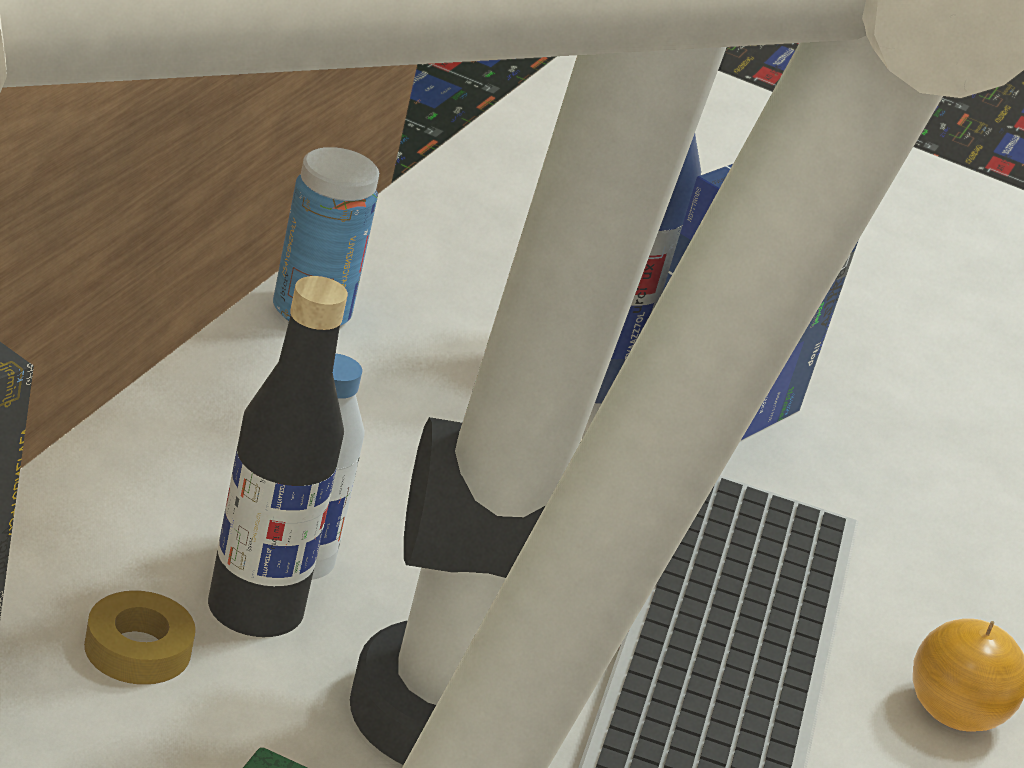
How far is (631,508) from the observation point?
89.5 cm

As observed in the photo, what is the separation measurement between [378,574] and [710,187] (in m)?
0.35

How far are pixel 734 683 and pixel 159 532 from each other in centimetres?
37.5

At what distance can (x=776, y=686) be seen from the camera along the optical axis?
57.02 inches

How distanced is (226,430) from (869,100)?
0.84 metres

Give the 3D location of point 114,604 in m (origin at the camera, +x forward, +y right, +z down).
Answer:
(1.370, -0.236, 0.131)

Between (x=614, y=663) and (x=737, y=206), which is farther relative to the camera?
(x=614, y=663)

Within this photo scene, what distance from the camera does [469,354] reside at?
173.1cm

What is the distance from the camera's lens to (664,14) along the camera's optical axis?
771 mm

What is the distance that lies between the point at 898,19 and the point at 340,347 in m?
0.96

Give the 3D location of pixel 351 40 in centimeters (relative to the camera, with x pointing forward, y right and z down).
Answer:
(75.2, -5.2, -11.2)

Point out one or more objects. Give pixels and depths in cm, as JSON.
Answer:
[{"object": "keyboard", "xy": [730, 640], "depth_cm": 148.3}, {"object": "bottle", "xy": [283, 474], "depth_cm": 133.9}]

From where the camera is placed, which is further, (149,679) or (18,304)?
(18,304)

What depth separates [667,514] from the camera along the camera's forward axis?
2.945 ft

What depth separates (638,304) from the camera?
167.1cm

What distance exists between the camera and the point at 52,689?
132.5 centimetres

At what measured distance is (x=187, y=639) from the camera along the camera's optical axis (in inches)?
53.48

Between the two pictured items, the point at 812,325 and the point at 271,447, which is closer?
the point at 271,447
